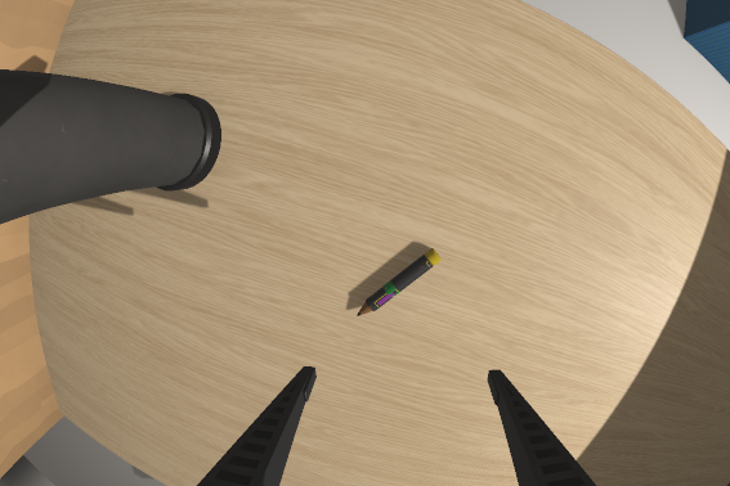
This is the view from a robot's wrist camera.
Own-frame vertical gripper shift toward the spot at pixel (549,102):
up
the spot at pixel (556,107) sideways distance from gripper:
right 5.1 in
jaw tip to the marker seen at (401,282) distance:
4.9 in
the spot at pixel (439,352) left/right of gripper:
right
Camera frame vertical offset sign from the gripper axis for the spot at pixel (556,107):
up
